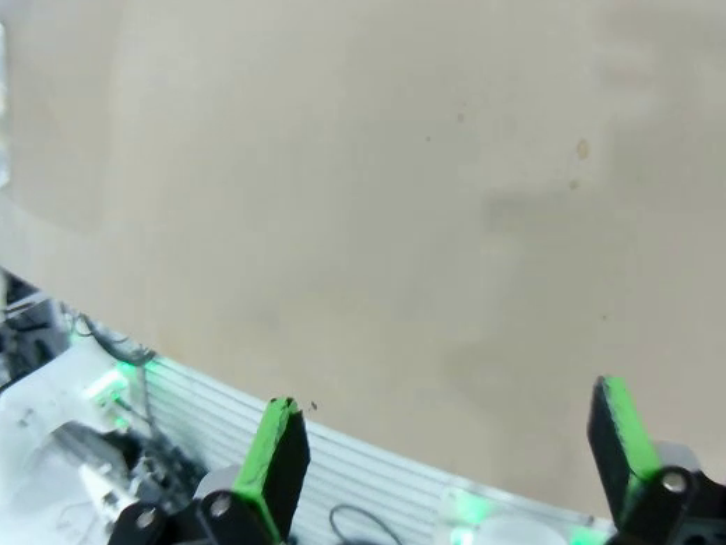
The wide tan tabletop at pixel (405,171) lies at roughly 334 mm from the camera.
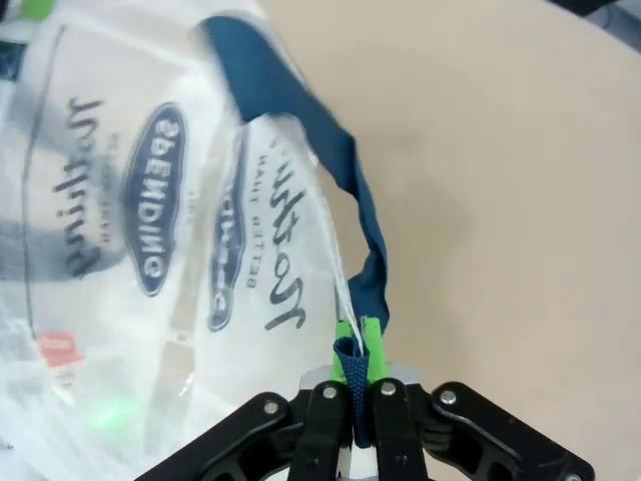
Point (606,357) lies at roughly 344 mm from the camera.
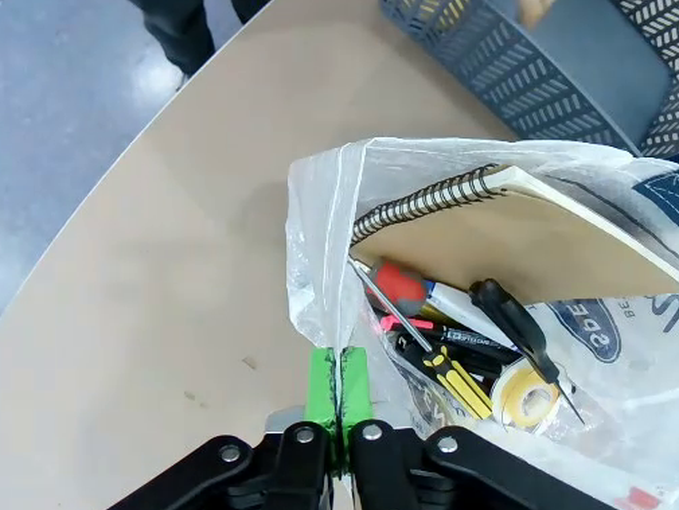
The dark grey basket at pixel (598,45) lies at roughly 405 mm from the camera.
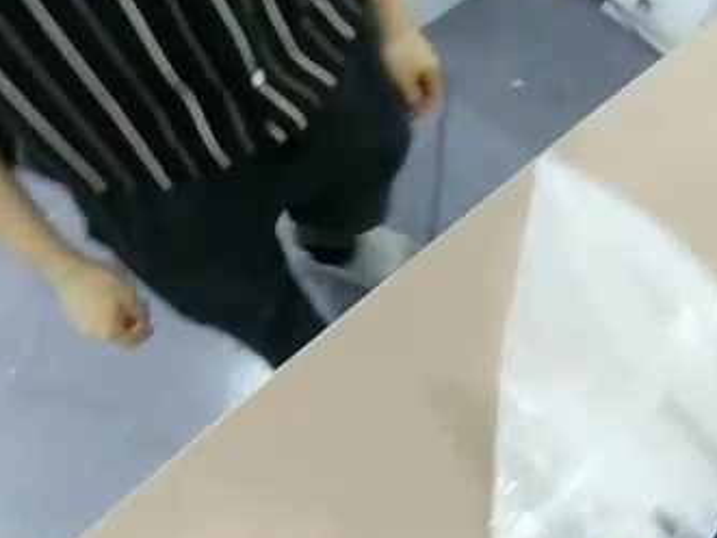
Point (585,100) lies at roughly 1829 mm from the camera.
